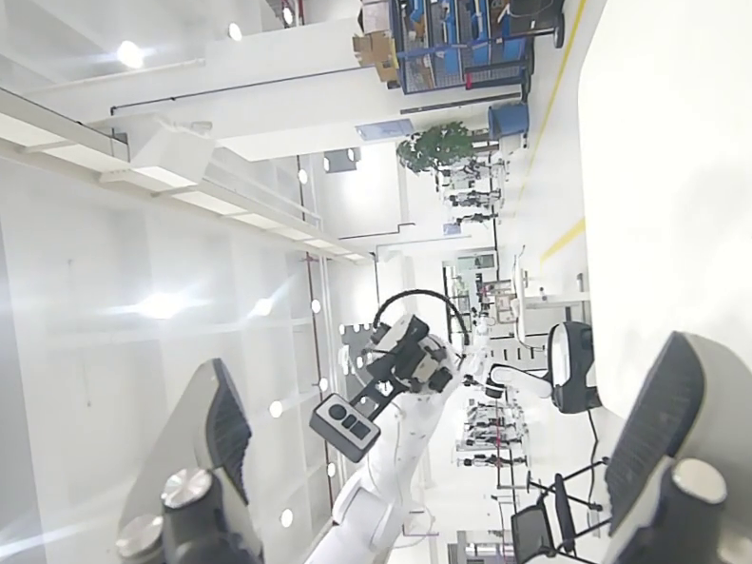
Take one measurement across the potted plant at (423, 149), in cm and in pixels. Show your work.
True size: about 108.7 cm
Edges: (398, 156), (470, 138)
Apparent size = sqrt((470 - 398)^2 + (156 - 138)^2) = 74 px
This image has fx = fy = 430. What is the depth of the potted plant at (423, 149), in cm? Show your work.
Distance from the camera = focal length * true size / apparent size = 430 * 108.7 / 74 = 631.6 cm
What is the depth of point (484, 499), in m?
7.290
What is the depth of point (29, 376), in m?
5.261
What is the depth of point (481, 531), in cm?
723.8
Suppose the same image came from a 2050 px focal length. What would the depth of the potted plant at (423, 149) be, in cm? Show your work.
Distance from the camera = focal length * true size / apparent size = 2050 * 108.7 / 74 = 3011.3 cm
